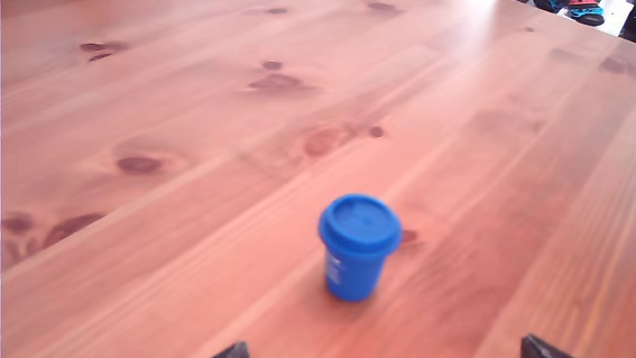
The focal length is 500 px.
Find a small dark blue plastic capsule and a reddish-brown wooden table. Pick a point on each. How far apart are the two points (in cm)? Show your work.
Small dark blue plastic capsule: at (357, 248), depth ≈ 20.8 cm
Reddish-brown wooden table: at (169, 103), depth ≈ 33.5 cm
Offset in the image plane ≈ 15.6 cm
Depth offset = 33.5 − 20.8 = 12.7 cm
Total distance = √(offset in the image plane² + depth offset²) = √(15.6² + 12.7²) = 20.1 cm
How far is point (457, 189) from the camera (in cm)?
31.2
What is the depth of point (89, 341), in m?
0.205
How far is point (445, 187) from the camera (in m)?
0.312
